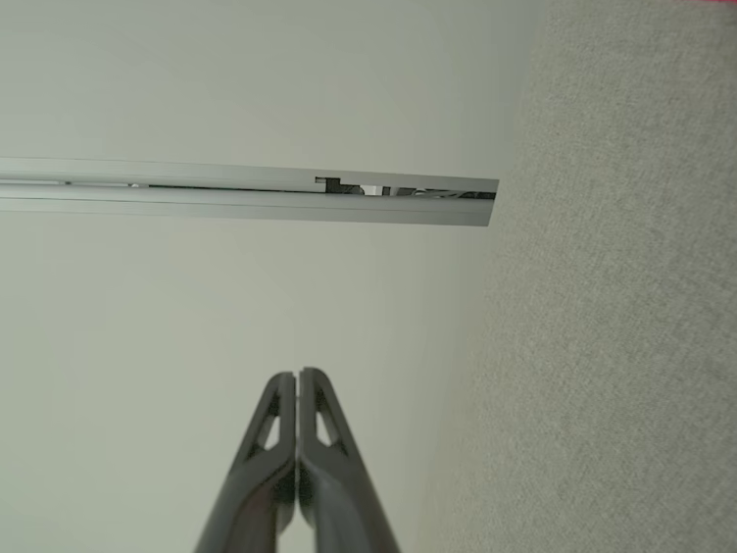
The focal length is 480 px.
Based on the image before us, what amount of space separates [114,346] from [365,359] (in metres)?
0.41

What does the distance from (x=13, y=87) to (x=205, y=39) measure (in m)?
0.26

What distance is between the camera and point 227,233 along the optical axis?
69.3 centimetres

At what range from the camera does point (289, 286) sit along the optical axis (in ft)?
2.40

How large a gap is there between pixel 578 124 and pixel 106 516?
1038mm

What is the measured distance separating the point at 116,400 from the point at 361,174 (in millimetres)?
561

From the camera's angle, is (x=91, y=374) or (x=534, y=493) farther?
(x=91, y=374)

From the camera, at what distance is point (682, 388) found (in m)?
0.19

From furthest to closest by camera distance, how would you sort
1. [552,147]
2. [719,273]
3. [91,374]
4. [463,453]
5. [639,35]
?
[91,374] > [463,453] > [552,147] > [639,35] > [719,273]

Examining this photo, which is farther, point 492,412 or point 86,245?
point 86,245

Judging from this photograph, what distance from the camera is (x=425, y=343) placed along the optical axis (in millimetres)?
783

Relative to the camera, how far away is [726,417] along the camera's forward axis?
0.549ft

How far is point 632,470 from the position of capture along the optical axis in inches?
7.95

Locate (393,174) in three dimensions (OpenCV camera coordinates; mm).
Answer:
(30, -137, 695)

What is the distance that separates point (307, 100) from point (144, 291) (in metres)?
0.36

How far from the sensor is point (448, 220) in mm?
725

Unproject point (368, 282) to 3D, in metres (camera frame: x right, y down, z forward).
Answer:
(-0.002, 0.010, 0.740)

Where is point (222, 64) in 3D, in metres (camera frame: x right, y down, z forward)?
(-0.183, -0.264, 0.619)

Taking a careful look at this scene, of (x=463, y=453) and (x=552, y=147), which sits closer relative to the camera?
(x=552, y=147)

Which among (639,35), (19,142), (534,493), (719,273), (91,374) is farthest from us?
(91,374)

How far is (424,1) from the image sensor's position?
0.62m

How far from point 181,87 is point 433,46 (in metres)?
0.32

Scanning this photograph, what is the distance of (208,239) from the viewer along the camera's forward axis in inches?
27.28
